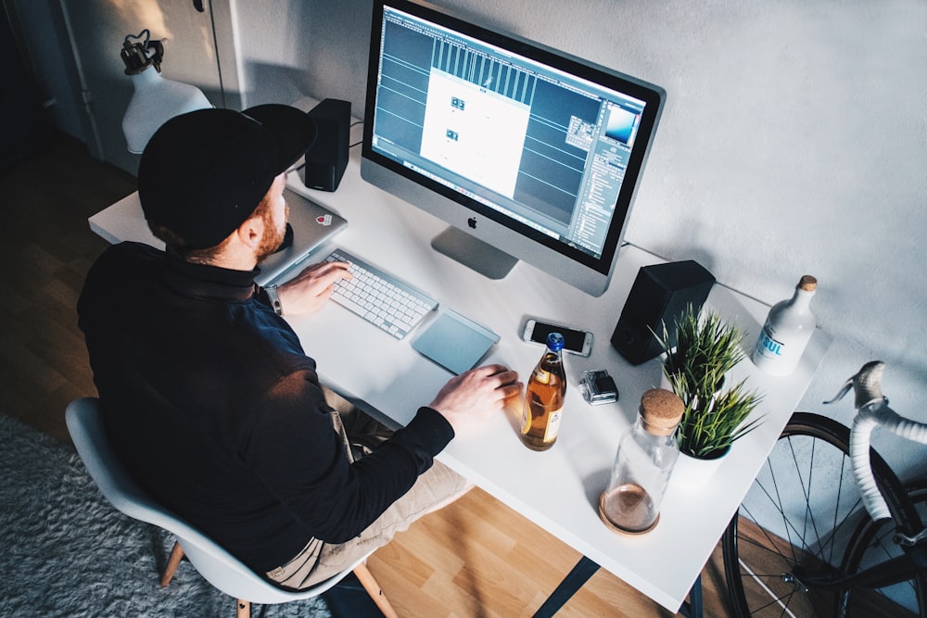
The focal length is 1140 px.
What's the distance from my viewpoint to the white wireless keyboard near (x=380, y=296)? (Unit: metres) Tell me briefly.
The white wireless keyboard near (x=380, y=296) sits 2.17 m from the camera.
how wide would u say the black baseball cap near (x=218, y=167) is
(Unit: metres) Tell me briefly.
The width of the black baseball cap near (x=218, y=167) is 0.18 m.
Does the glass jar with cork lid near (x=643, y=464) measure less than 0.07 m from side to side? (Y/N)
N
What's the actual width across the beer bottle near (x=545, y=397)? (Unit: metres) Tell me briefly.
To grasp the beer bottle near (x=545, y=397), the gripper must open about 0.07 m.
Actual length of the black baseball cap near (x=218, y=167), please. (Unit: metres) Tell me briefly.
A ruler laid along the black baseball cap near (x=218, y=167) would read about 0.29 m.
